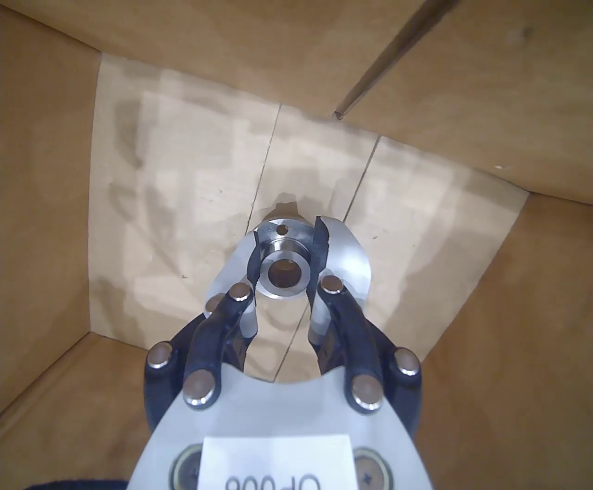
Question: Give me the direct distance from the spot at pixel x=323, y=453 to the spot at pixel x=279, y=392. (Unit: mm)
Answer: 17 mm

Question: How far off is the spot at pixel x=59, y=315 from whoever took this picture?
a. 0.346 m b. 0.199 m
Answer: b.

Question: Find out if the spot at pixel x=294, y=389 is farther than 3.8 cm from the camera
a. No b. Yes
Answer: b.

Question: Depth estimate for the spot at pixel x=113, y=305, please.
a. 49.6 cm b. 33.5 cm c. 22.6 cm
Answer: c.

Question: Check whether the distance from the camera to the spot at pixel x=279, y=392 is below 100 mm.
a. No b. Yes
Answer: b.

